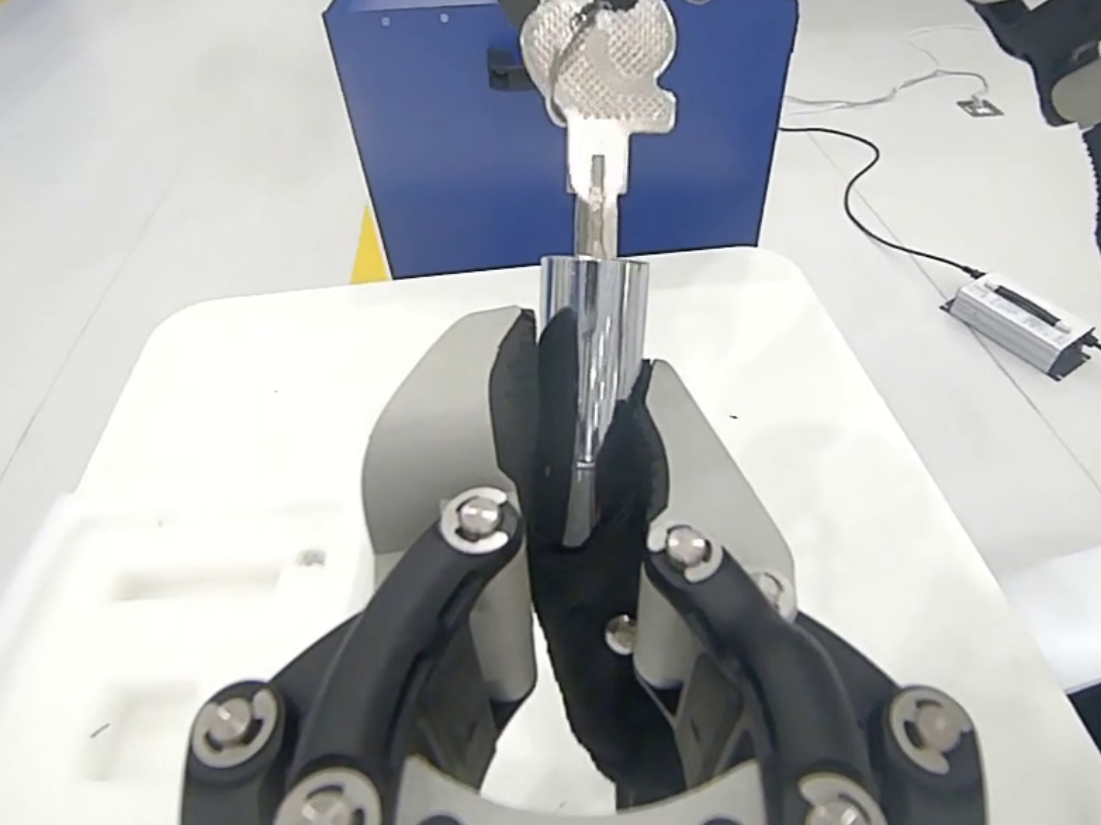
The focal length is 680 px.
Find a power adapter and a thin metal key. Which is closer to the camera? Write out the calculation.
Power adapter: pixel (993, 305), depth ≈ 143.3 cm
Thin metal key: pixel (599, 38), depth ≈ 11.3 cm
Comparison: 11.3 < 143.3
Closer: thin metal key
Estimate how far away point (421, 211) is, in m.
0.668
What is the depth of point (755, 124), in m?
0.646
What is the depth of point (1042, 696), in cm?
35.4
